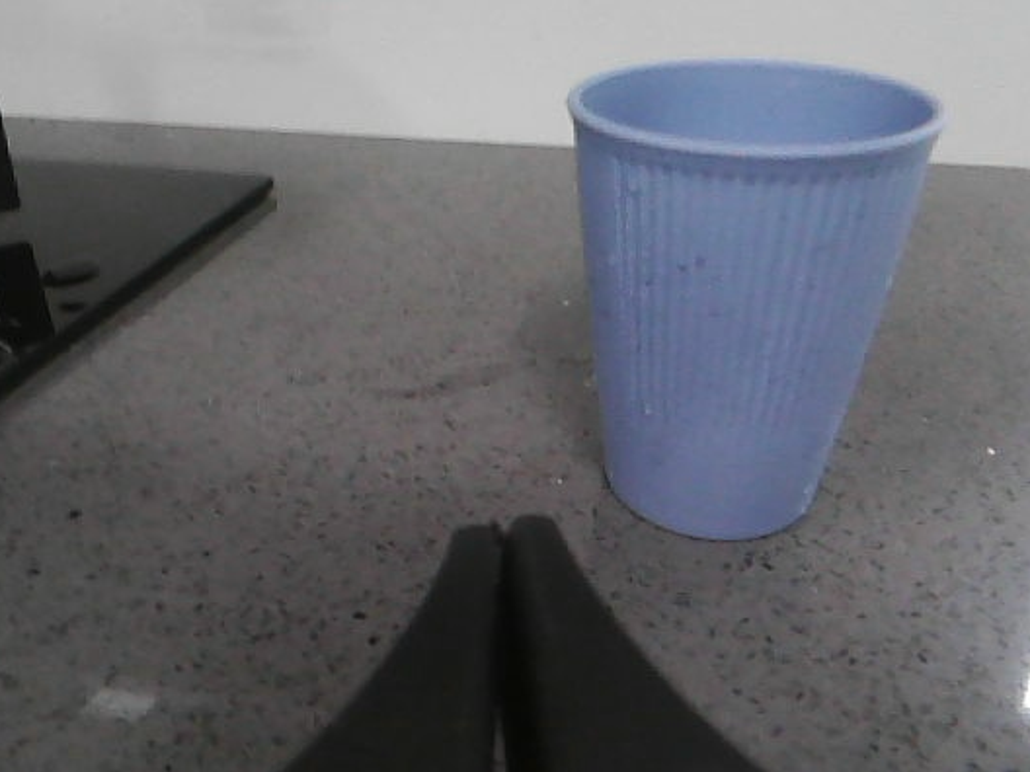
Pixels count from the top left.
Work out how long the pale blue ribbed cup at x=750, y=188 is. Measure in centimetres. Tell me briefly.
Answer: Somewhere around 12.2 cm.
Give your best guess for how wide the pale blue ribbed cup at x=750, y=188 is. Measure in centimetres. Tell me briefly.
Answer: Around 6.6 cm across.
